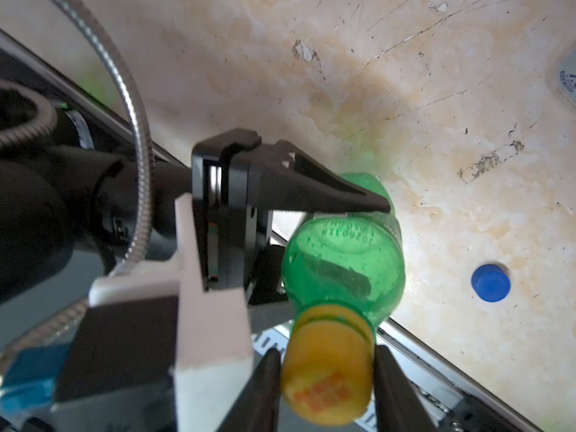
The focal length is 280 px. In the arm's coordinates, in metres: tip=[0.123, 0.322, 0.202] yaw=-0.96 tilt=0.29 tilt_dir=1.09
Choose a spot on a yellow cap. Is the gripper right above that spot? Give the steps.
Yellow cap: at (327, 395)
Going straight down, the gripper lands at: (329, 367)
Gap right in the picture ~ 0.002 m
Gap up in the picture ~ 0.002 m
Picture right, in the arm's axes = (cos(yaw), sin(yaw)) = (cos(-0.96), sin(-0.96)) = (0.574, -0.819)
Picture up, in the arm's axes = (-sin(yaw), cos(yaw)) = (0.819, 0.574)
Move = gap right * picture right + gap up * picture up = 0.002 * (0.574, -0.819) + 0.002 * (0.819, 0.574) = (0.003, 0.000) m
Target = tip + move = (0.123, 0.322) + (0.003, 0.000) = (0.126, 0.322) m
Distance to move = sqrt(0.003**2 + 0.000**2) = 0.003 m
Lined up (within 0.02 m)? 0.003 < 0.02, so yes
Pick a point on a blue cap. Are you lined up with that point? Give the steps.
Blue cap: at (491, 282)
Going straight down, the gripper lands at: (329, 367)
Gap right in the picture ~ 0.132 m
Gap up in the picture ~ -0.050 m, ignoring height (the point only appears above the landing spot because of the viewpoint)
Picture right, in the arm's axes = (cos(yaw), sin(yaw)) = (cos(-0.96), sin(-0.96)) = (0.574, -0.819)
Picture up, in the arm's axes = (-sin(yaw), cos(yaw)) = (0.819, 0.574)
Move = gap right * picture right + gap up * picture up = 0.132 * (0.574, -0.819) + (-0.050) * (0.819, 0.574) = (0.035, -0.137) m
Target = tip + move = (0.123, 0.322) + (0.035, -0.137) = (0.158, 0.185) m
Distance to move = sqrt(0.035**2 + (-0.137)**2) = 0.141 m
Lined up (within 0.02 m)? 0.141 >= 0.02, so no
